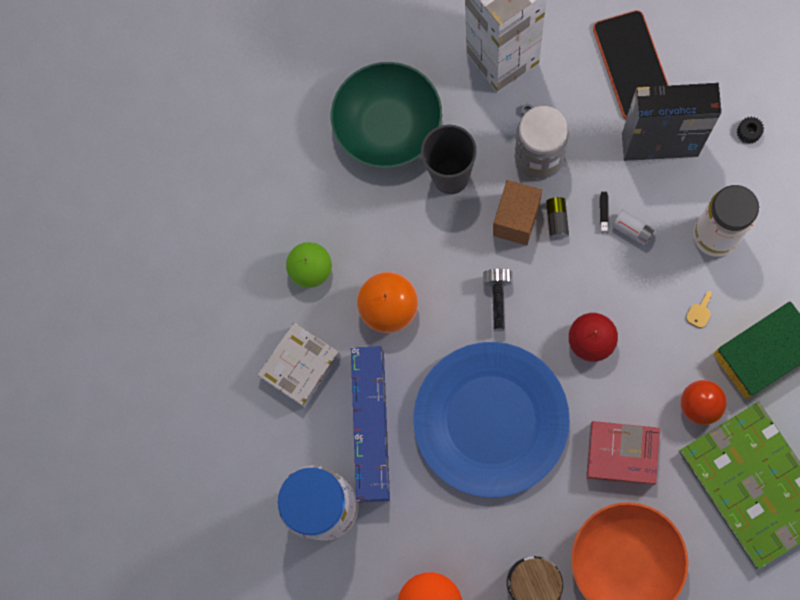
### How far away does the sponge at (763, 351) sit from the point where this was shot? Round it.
155 centimetres

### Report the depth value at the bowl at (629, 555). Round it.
155 centimetres

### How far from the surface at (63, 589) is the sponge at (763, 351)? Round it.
94 centimetres

